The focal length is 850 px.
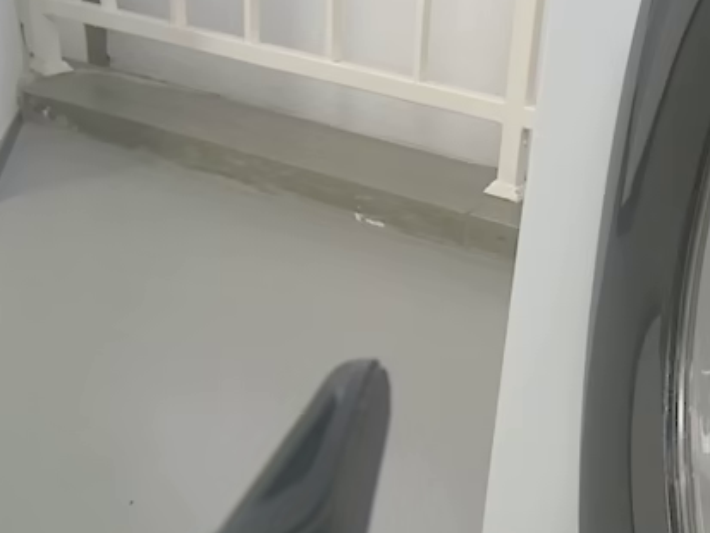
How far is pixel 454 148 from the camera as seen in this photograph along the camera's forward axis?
4.610ft

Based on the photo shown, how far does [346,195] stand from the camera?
142.2 cm

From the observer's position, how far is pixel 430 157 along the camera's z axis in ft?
4.738

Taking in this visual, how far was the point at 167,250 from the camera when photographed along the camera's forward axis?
1372mm

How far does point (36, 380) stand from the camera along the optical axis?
1082mm

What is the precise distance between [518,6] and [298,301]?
1.691 feet

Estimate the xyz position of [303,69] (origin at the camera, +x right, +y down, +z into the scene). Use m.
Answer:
(-0.078, -0.315, 1.395)

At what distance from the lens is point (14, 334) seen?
1.174m

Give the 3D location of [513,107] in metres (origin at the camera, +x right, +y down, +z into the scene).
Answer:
(0.233, -0.235, 1.229)

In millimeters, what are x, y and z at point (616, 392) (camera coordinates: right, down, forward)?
(116, 58, 364)

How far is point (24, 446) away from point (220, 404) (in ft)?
0.654

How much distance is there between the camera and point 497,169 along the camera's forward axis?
139.1cm

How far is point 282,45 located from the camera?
1.426 metres

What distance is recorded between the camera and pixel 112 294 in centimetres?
126.4
